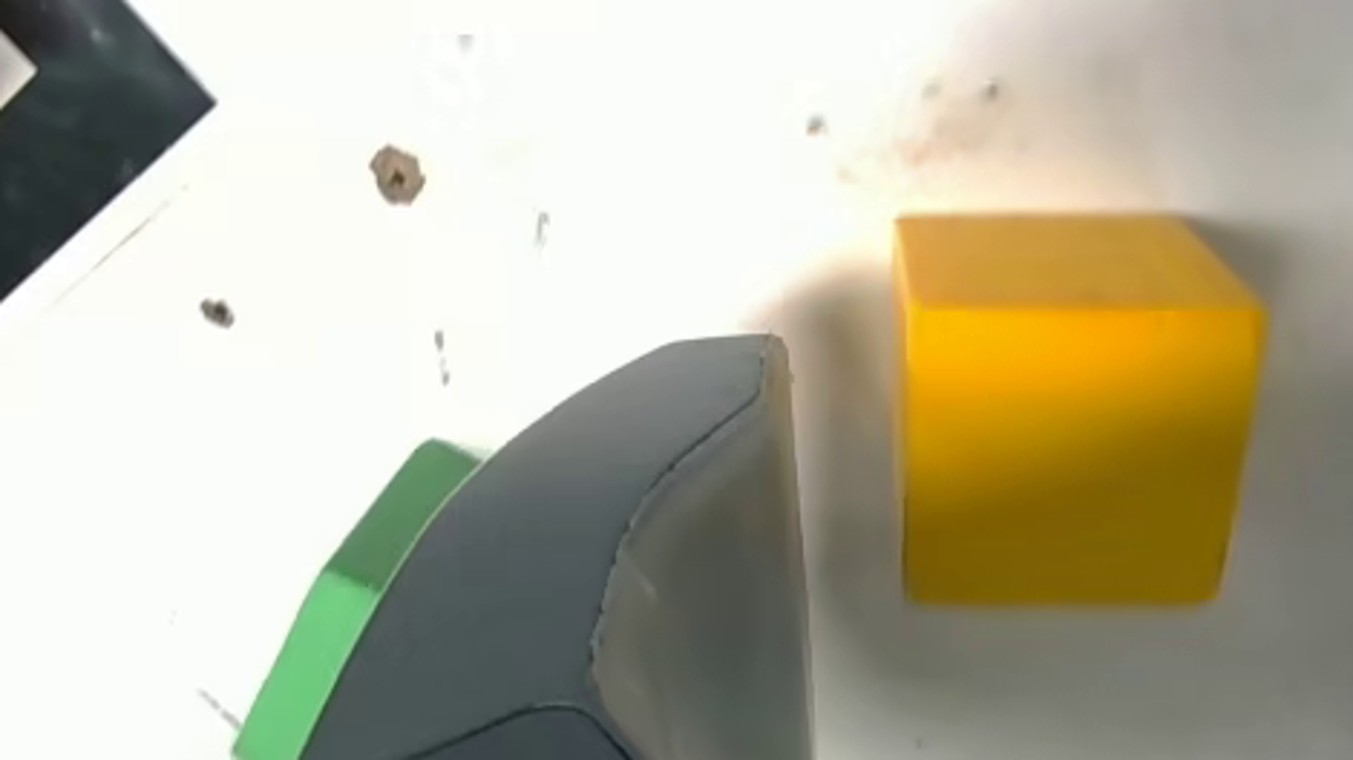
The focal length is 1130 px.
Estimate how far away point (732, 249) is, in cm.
16.3
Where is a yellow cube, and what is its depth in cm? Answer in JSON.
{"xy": [1080, 355], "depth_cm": 12.5}
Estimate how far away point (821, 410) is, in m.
0.174
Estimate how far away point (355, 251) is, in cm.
16.7
